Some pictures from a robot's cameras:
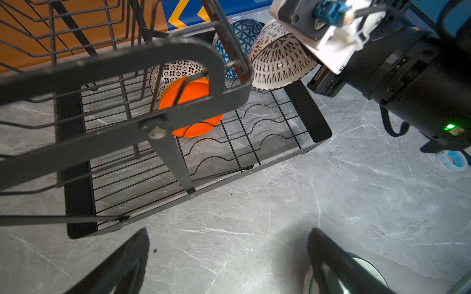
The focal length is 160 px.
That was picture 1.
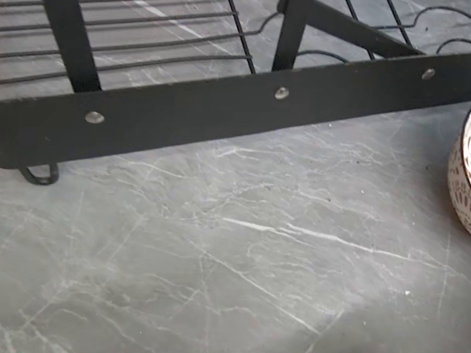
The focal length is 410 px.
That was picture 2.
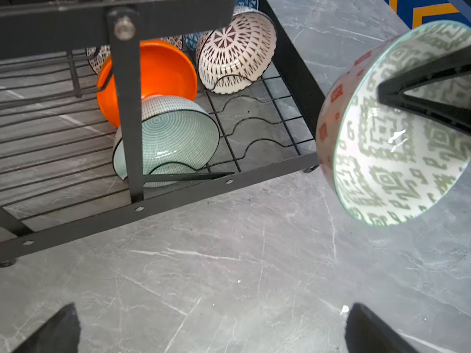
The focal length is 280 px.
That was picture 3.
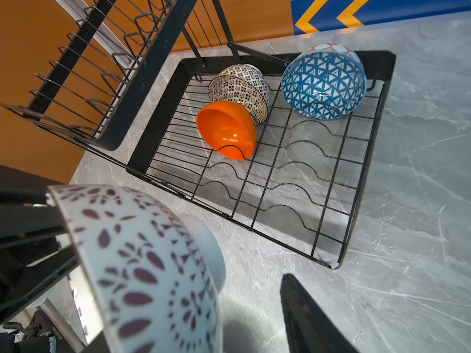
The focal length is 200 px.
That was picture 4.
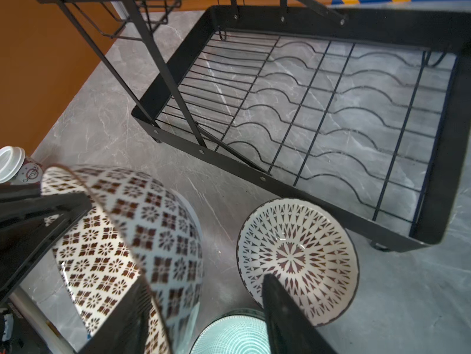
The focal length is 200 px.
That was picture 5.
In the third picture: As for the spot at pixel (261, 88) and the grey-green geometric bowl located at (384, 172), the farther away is the spot at pixel (261, 88).
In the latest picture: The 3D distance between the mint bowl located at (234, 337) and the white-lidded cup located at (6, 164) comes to 49.2 centimetres.
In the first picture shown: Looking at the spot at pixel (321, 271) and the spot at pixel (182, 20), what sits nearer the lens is the spot at pixel (321, 271).
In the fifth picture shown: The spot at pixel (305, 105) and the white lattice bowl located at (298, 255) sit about 21.6 centimetres from each other.
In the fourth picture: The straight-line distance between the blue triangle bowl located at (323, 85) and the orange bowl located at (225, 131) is 18.1 centimetres.
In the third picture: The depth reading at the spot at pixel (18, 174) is 29.4 centimetres.
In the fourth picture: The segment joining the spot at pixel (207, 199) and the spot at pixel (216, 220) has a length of 4.5 centimetres.
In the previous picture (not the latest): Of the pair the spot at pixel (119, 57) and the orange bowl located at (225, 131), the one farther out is the spot at pixel (119, 57).
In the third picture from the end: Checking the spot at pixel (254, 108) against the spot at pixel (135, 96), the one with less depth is the spot at pixel (135, 96).
